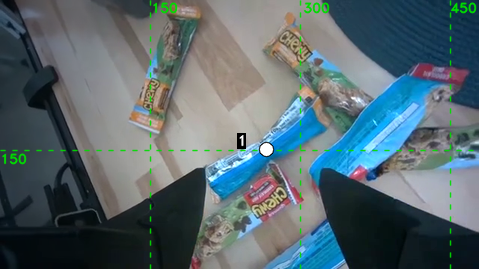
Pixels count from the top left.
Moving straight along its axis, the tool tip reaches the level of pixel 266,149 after 9.0 centimeters.
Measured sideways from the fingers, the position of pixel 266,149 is 1.1 centimeters right.
